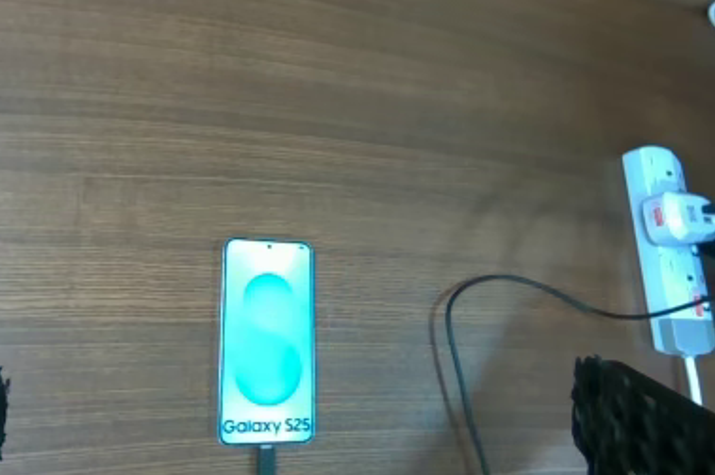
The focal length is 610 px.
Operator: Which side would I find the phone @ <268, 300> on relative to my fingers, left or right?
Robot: left
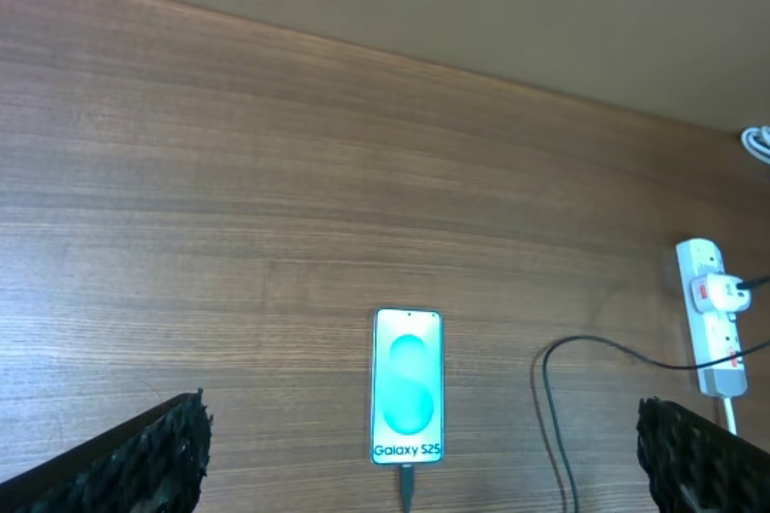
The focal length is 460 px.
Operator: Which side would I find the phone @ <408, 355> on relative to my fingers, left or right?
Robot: left
